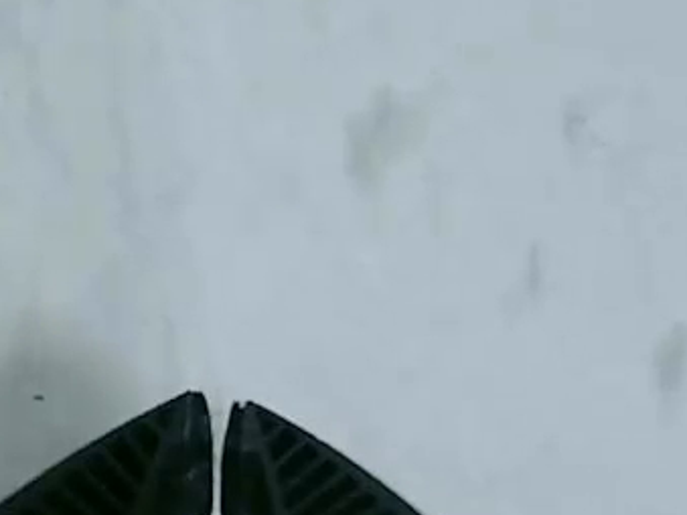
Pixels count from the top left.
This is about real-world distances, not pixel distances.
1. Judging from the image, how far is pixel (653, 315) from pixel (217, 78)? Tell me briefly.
About 11.6 centimeters.
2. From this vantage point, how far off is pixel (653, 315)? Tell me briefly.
Close to 22.0 centimeters.
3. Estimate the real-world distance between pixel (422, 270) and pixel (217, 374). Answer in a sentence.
My estimate is 5.0 centimeters.
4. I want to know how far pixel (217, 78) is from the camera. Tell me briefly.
Somewhere near 17.8 centimeters.
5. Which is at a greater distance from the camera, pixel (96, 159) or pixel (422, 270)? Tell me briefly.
Looks like pixel (422, 270).
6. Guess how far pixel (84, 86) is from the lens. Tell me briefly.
Roughly 16.6 centimeters.
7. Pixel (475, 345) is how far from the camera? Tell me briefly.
Roughly 19.7 centimeters from the viewpoint.
